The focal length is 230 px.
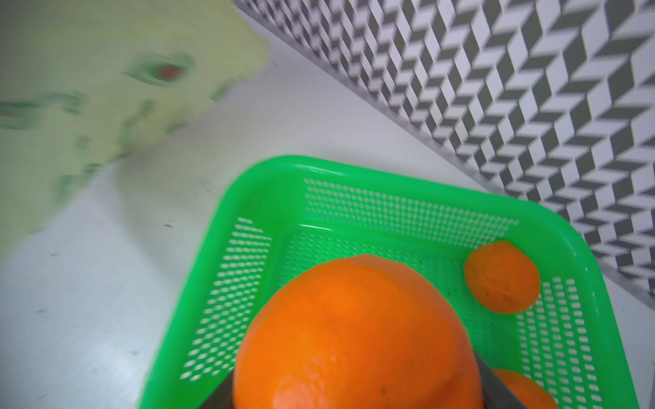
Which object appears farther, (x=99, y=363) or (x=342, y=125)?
(x=342, y=125)

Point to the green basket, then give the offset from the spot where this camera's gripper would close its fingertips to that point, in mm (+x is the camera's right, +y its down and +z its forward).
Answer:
(255, 255), offset (-97, -5, 164)

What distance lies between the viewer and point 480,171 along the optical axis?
0.348 metres

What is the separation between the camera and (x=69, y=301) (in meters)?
0.260

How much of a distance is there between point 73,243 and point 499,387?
16.97 inches

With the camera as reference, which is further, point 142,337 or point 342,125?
point 342,125

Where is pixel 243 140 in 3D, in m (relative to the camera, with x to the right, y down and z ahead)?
(-0.155, -0.107, 0.363)

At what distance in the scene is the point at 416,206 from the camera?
247 millimetres

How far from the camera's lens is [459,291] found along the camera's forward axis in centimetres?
29.1

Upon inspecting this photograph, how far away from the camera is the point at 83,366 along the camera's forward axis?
0.241 meters

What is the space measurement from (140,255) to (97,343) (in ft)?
0.298

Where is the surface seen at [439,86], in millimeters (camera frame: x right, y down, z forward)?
(134, -160, 310)

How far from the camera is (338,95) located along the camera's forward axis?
42.6cm

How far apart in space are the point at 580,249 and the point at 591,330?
0.069 m

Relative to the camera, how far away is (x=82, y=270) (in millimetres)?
272

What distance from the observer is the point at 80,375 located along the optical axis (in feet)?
0.782

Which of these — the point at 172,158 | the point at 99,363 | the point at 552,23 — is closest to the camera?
the point at 552,23

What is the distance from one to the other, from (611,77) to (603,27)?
4.1 centimetres
